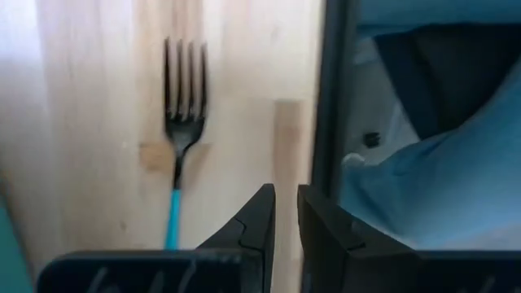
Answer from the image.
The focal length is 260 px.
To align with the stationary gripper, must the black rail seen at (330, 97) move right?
no

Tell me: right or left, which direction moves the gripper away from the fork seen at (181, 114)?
right

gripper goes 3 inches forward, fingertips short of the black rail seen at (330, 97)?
no

